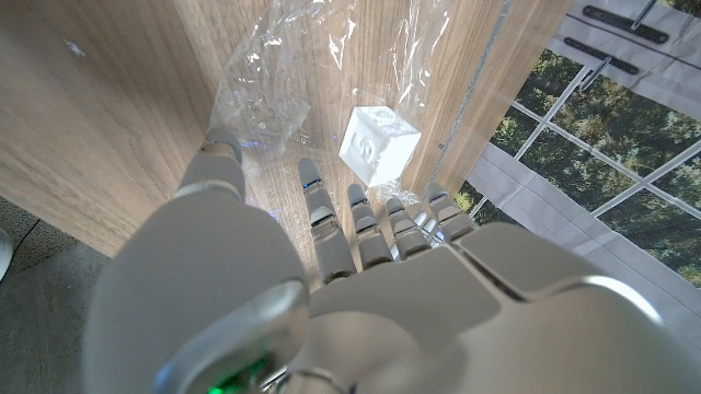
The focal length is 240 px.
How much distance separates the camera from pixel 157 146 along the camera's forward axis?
0.147 meters

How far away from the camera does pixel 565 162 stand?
557 millimetres

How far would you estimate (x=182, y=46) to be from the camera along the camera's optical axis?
125 mm

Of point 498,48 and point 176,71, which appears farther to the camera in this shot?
point 498,48

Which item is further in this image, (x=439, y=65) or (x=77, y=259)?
(x=77, y=259)

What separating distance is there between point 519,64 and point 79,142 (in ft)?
1.994

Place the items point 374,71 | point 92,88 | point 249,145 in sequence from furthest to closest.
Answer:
point 374,71 → point 249,145 → point 92,88

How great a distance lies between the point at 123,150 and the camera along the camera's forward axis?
0.137 metres

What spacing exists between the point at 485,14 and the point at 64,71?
0.368 m

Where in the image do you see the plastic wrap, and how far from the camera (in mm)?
(275, 81), 170 mm

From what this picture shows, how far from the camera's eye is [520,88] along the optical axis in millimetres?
556

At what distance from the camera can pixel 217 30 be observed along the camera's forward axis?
0.131m

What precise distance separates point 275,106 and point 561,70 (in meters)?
0.599

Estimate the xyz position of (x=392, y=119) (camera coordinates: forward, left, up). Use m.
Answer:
(0.246, -0.048, 0.077)

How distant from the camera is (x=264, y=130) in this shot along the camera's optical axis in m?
0.189

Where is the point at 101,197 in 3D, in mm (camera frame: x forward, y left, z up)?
(145, 145, 3)

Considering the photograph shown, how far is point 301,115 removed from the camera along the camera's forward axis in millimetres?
203

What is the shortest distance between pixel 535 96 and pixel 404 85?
465 millimetres
